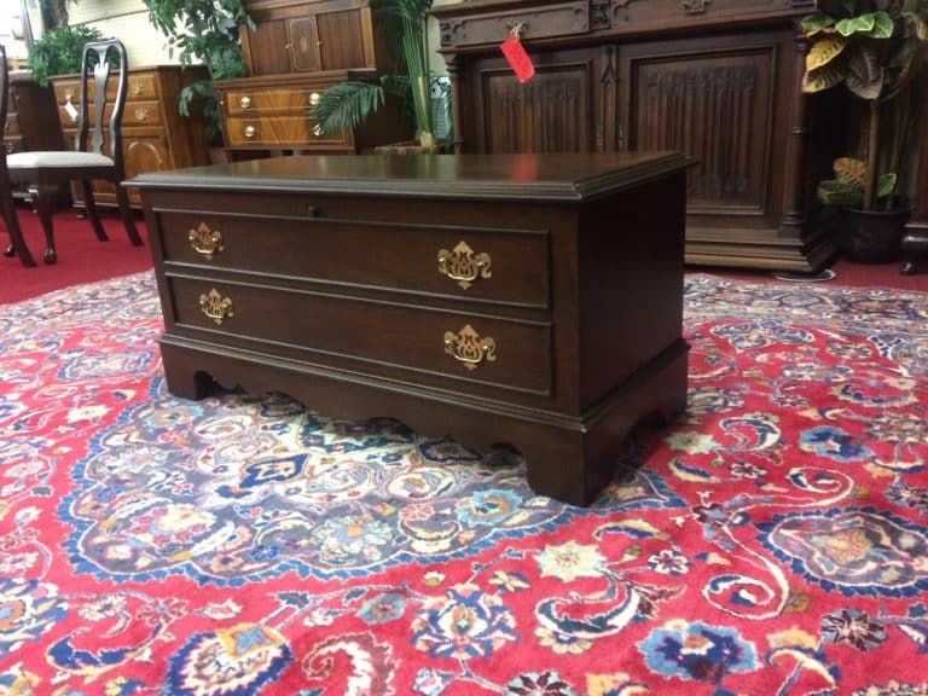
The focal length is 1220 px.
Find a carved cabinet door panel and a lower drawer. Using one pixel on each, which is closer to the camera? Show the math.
Carved cabinet door panel: at (712, 115), depth: about 395.4 cm
Lower drawer: at (370, 334), depth: about 272.7 cm
Compare the depths: 272.7 < 395.4
Answer: lower drawer
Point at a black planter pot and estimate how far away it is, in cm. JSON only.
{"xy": [871, 235], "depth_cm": 400.8}
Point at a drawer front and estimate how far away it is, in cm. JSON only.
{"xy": [369, 255], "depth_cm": 267.3}
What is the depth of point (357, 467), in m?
2.712
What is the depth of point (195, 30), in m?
5.434
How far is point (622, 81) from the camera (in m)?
4.081
